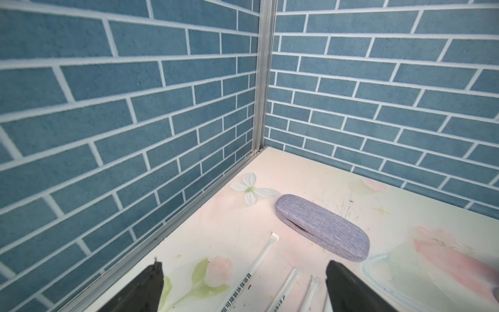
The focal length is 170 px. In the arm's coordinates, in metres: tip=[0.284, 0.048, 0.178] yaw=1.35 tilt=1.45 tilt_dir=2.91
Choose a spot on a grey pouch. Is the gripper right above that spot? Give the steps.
Grey pouch: at (319, 224)
Going straight down, the gripper lands: below the picture
Error right in the picture ≈ 0.137 m
Error up in the picture ≈ 0.143 m
Picture right, in the arm's axes = (cos(yaw), sin(yaw)) = (cos(1.35), sin(1.35)) = (0.219, 0.976)
Picture up, in the arm's axes = (-sin(yaw), cos(yaw)) = (-0.976, 0.219)
Move = error right × picture right + error up × picture up = 0.137 × (0.219, 0.976) + 0.143 × (-0.976, 0.219) = (-0.110, 0.165) m
New position = tip + move = (0.284, 0.048) + (-0.110, 0.165) = (0.174, 0.213) m
Distance to move = √((-0.110)² + 0.165²) = 0.198 m
Lined up (within 0.02 m)? 0.198 ≥ 0.02, so no
